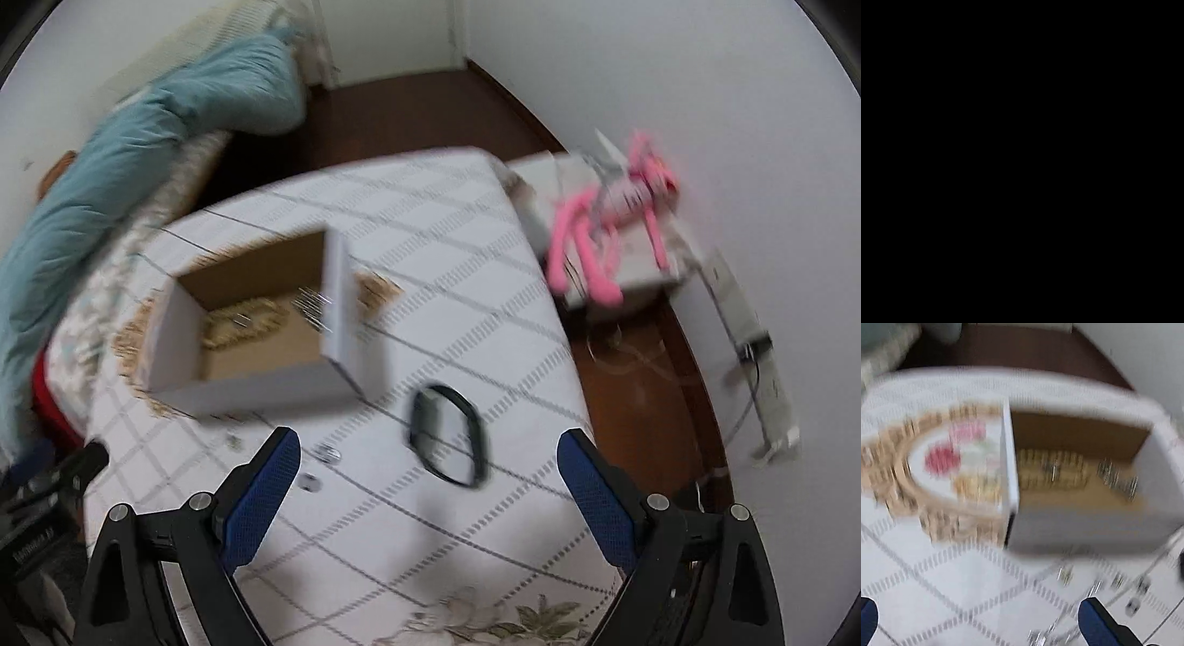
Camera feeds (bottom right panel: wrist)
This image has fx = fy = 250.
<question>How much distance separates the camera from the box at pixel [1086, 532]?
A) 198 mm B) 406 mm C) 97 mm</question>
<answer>A</answer>
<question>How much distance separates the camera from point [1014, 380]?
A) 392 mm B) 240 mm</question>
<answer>A</answer>
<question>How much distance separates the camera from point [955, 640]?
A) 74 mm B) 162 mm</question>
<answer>B</answer>
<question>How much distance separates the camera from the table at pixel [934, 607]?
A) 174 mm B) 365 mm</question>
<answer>A</answer>
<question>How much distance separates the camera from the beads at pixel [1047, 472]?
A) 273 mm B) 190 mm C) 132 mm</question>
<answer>A</answer>
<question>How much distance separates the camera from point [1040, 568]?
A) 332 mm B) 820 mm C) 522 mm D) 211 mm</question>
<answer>D</answer>
